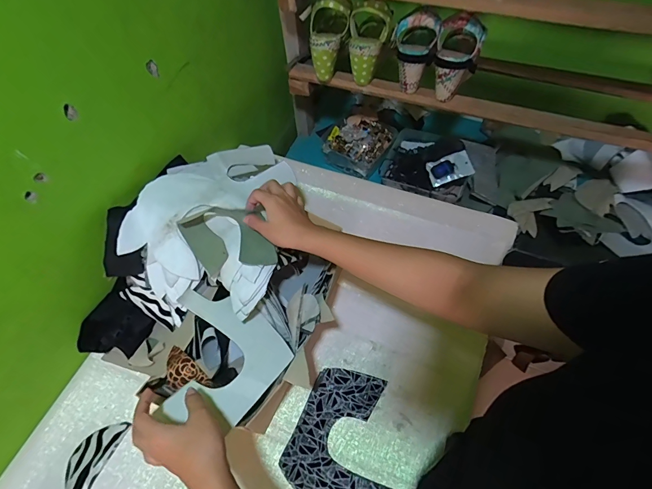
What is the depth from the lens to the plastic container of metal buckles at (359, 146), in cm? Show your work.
Edge pixels: (375, 116), (342, 169)
Physical size parallel to the image plane ≈ 16.5 cm
Size in pixels = √((375 - 342)² + (169 - 116)²) = 62 px
Focal length ≈ 360 px
Depth = focal length · physical size / size in pixels = 360 · 16.5 / 62 = 95.8 cm
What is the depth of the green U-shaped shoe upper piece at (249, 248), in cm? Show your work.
Edge pixels: (189, 247), (275, 247)
Physical size parallel to the image plane ≈ 12.8 cm
Size in pixels = 275 - 189 = 86 px
Depth = focal length · physical size / size in pixels = 360 · 12.8 / 86 = 53.6 cm
